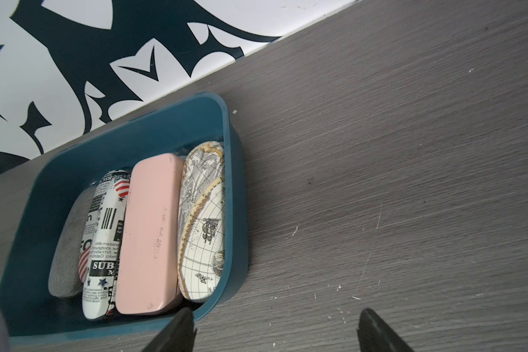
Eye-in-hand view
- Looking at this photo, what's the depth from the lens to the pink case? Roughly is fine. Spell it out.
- two hundred fifteen millimetres
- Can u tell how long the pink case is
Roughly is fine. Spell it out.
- one hundred sixty-one millimetres
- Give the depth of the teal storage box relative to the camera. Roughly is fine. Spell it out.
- two hundred ninety-six millimetres
